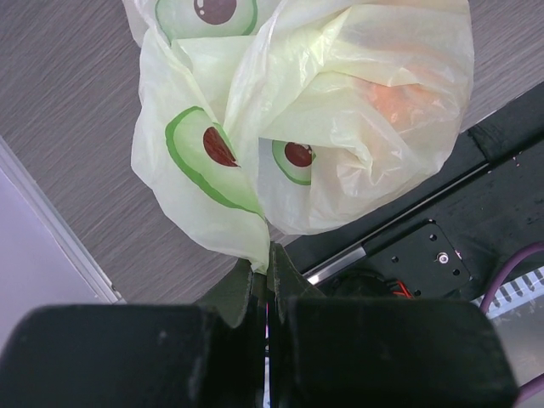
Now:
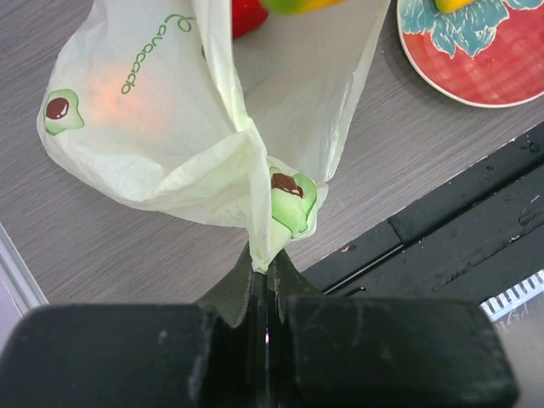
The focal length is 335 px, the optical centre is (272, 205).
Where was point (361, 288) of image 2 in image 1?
[430, 220]
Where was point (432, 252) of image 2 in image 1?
[532, 170]
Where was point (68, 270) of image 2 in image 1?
[95, 212]
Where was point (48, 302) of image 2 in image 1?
[82, 245]
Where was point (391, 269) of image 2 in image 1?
[471, 196]
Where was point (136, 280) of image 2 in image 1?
[165, 219]
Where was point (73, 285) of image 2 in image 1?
[103, 227]
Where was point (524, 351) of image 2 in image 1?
out of view
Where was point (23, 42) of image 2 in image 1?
out of view
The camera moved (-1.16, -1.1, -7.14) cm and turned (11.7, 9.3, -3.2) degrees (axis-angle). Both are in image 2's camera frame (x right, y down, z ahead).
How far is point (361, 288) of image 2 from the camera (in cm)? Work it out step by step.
Match in image 1: (430, 220)
Lens distortion: small
With the camera's turn undone = (430, 220) rotated by (-11.7, -9.3, 3.2) degrees = (369, 294)
Disparity in x = 369 - 361 = 8 px, too small to triangulate
Estimated depth: about 39.4 cm
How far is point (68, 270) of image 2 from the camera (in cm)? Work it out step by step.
Match in image 1: (95, 212)
Lens distortion: small
With the camera's turn undone = (95, 212) rotated by (-11.7, -9.3, 3.2) degrees = (10, 273)
Disparity in x = 10 - 68 = -58 px
Pixels from centre = 10 - 272 = -262 px
Depth = (focal length * move right - pixels from centre * move ahead) / disparity = (335 * (-1.16) - (-262) * (-7.14)) / (-58) = (-388.6 - 1870.68) / (-58) = -2259.28 / (-58) = 39.0 cm
